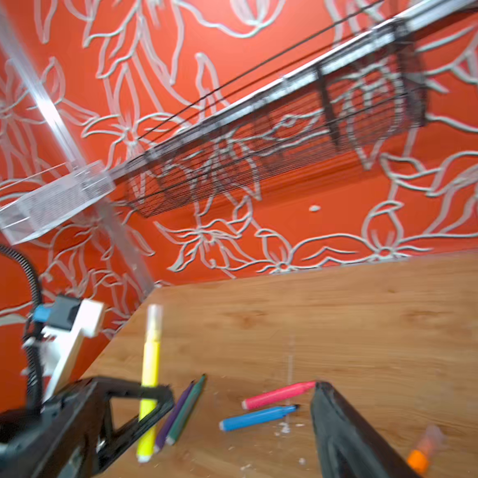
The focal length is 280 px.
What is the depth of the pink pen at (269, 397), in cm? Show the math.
Actual size ≈ 11.9 cm
Edge pixels: (242, 406), (316, 383)
Size in the image = sqrt((316 - 242)^2 + (406 - 383)^2) = 77 px
Distance from the camera = focal length * actual size / size in the image = 280 * 11.9 / 77 = 43.3 cm
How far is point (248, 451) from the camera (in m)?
0.388
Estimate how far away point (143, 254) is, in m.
0.969
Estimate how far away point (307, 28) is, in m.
0.483
